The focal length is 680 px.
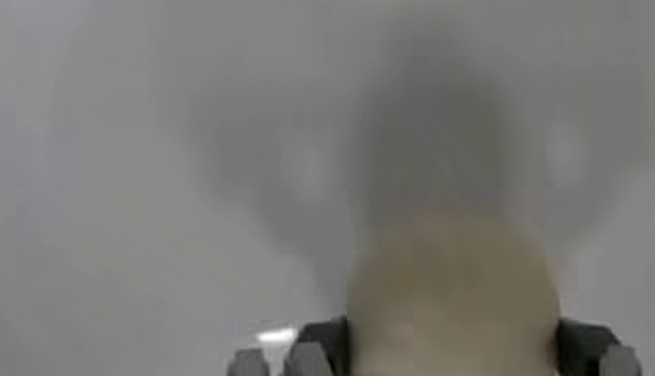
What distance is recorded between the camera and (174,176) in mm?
262

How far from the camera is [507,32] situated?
0.831ft

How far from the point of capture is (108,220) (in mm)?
261

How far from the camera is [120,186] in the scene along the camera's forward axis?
261mm

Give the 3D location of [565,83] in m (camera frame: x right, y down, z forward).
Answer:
(0.093, -0.041, 0.253)

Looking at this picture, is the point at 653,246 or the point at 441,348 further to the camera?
the point at 653,246

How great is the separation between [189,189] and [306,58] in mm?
66

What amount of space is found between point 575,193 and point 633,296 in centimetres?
4.7

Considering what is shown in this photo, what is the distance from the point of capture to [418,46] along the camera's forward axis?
0.256 metres

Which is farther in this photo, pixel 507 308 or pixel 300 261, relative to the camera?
pixel 300 261

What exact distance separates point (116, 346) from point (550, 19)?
204 mm

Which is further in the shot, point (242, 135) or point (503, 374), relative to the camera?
point (242, 135)

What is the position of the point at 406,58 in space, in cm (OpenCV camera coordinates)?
(3.1, -4.9, 25.6)

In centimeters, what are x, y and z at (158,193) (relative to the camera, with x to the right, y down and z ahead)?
(-6.2, 0.2, 26.2)

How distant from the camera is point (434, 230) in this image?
0.761 ft

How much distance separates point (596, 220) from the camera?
0.255 meters

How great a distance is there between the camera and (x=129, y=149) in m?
0.260

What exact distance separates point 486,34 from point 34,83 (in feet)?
0.538

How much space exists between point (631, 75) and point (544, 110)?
37 millimetres

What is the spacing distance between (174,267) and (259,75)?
0.257 ft

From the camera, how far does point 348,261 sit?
0.856ft
